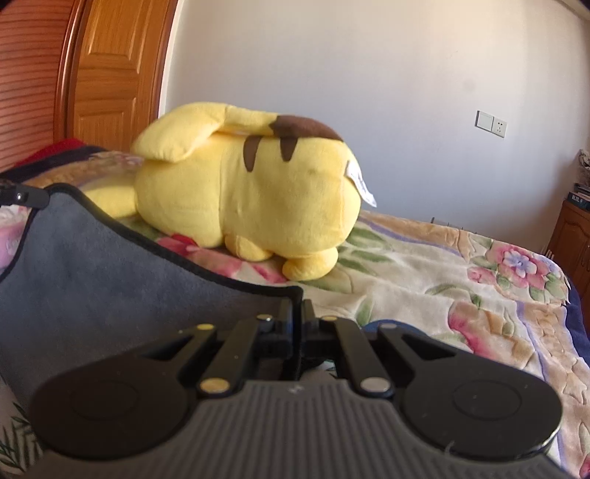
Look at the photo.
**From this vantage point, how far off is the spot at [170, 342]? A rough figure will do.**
About 7 centimeters

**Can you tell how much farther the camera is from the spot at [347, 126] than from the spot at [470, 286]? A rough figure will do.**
About 82 centimeters

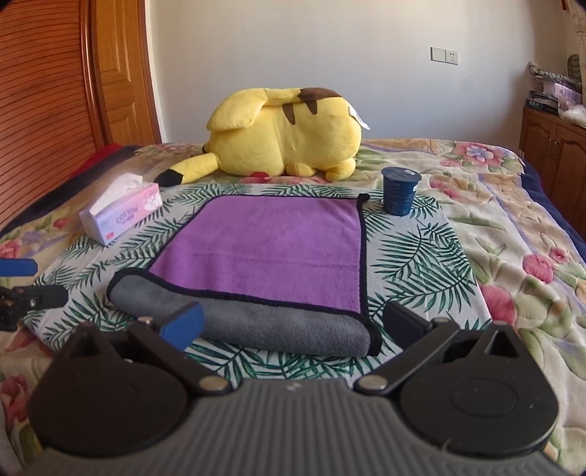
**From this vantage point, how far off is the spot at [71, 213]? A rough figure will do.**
About 51 centimeters

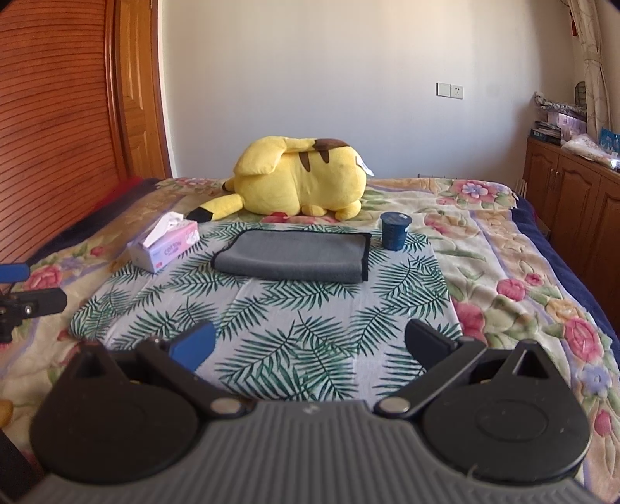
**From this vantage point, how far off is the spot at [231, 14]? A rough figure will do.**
About 129 centimeters

